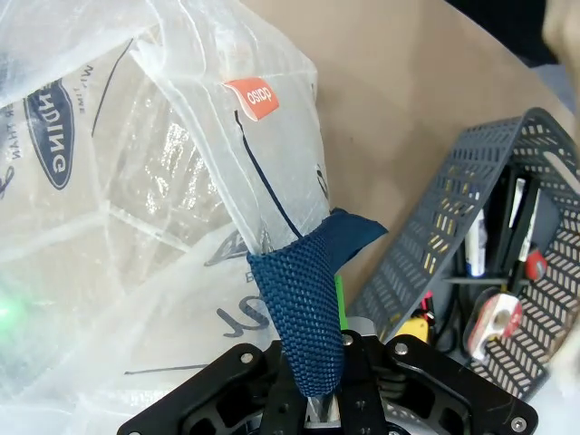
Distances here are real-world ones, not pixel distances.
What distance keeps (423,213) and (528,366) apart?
0.748 feet

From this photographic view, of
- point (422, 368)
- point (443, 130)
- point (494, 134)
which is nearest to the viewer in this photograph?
point (422, 368)

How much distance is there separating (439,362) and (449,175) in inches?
10.13

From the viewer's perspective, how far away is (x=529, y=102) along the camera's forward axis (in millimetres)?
301

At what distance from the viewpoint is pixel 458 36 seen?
29.9cm

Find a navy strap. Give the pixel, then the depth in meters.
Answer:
[299,290], 0.085 meters

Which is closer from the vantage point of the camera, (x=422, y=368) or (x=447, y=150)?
(x=422, y=368)

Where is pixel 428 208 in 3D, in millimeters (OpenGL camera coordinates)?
(140, 18, -303)

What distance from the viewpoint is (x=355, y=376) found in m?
0.084

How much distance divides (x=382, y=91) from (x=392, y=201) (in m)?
0.119

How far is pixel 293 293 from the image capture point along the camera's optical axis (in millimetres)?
84

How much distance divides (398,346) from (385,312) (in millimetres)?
192

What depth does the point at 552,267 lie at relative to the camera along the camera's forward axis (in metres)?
0.319

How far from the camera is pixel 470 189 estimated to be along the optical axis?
0.236 m

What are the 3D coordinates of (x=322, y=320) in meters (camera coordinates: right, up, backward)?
(0.010, -0.025, -0.086)

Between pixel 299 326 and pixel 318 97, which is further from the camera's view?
pixel 318 97

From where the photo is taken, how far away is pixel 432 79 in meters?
0.313

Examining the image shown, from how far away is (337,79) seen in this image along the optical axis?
32.6cm
